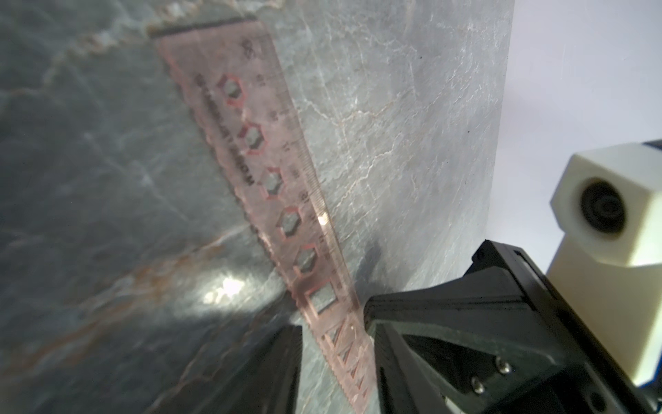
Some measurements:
Could you work out the full three-part move from my fingertips to the brownish-red straight ruler in centimeters? Reply in plain English.
I'd say 2.9cm left, 9.0cm up and 1.0cm forward.
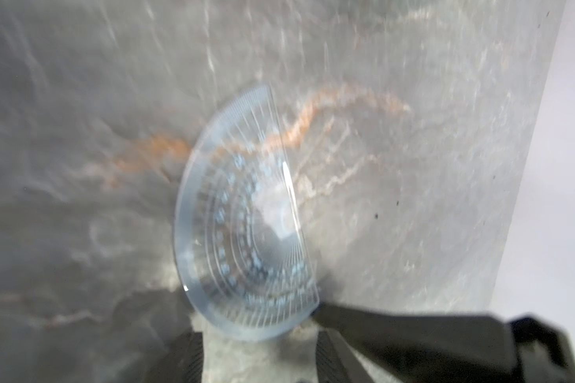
Could you work out the full three-part move from my fingertips to the bluish half-round protractor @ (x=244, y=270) in centimeters? Reply in plain English.
I'd say 0.3cm left, 1.4cm up and 2.0cm forward.
